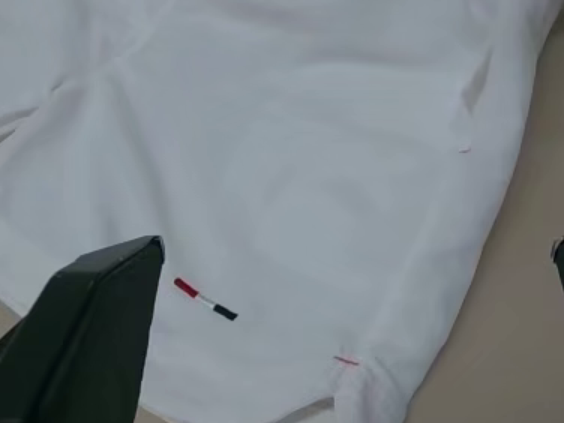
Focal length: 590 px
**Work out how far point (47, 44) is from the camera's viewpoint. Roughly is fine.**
16 in

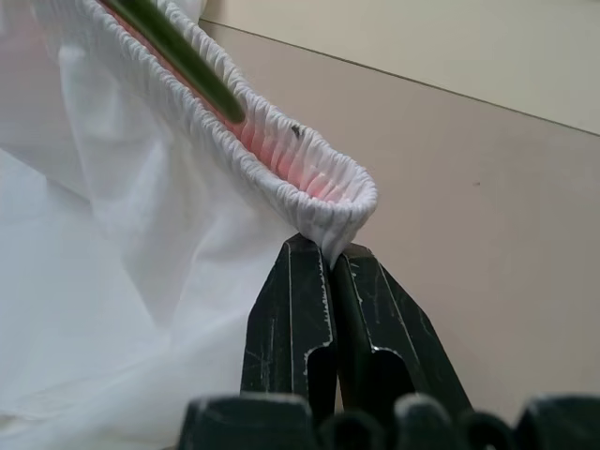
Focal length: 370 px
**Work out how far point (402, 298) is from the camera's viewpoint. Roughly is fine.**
3 in

